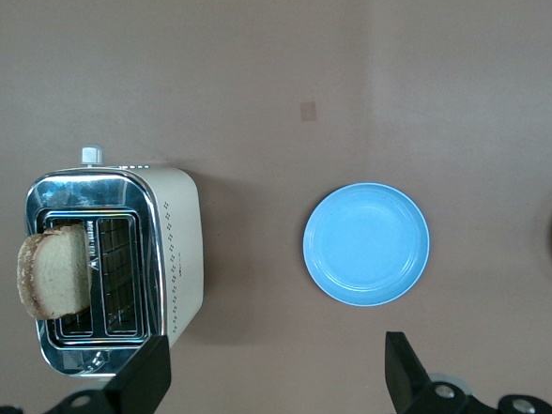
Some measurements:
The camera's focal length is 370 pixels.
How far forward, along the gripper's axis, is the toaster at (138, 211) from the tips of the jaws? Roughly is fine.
The forward offset of the toaster at (138, 211) from the gripper's fingertips along the gripper's axis is 0.24 metres.

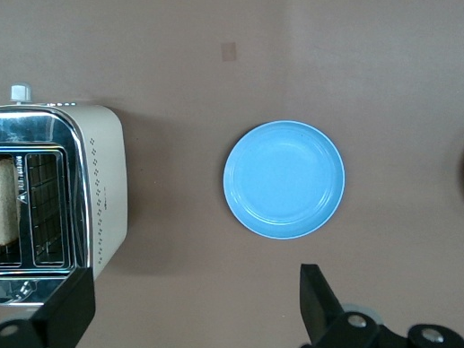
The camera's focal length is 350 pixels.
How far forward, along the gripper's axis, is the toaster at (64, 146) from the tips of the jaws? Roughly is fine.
The forward offset of the toaster at (64, 146) from the gripper's fingertips along the gripper's axis is 0.24 metres.

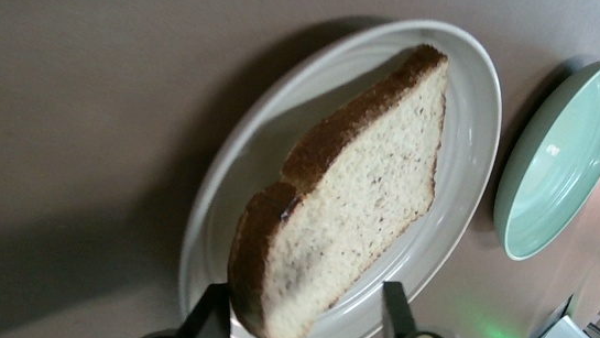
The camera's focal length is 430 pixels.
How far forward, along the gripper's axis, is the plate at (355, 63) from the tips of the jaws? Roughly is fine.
The forward offset of the plate at (355, 63) from the gripper's fingertips along the gripper's axis is 0.03 metres.

